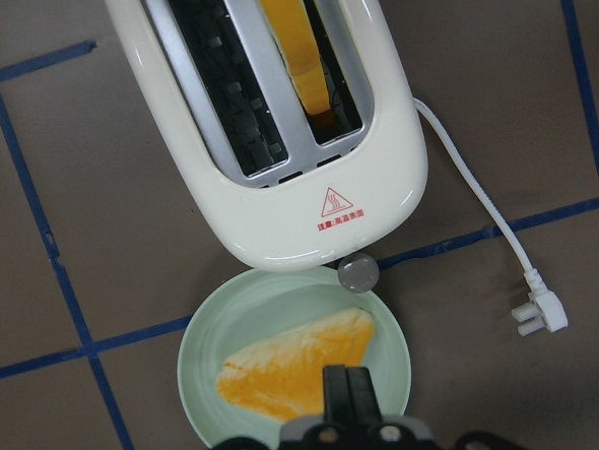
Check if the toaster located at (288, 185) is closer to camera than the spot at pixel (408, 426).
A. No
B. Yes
A. No
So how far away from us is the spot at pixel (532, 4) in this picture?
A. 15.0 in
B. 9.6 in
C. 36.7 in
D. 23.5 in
A. 15.0 in
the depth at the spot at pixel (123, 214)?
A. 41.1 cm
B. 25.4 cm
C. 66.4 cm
A. 41.1 cm
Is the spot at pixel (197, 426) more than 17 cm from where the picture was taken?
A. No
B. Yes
B. Yes
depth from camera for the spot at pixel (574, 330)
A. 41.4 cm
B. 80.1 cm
A. 41.4 cm
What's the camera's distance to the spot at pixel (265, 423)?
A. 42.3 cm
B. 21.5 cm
A. 42.3 cm
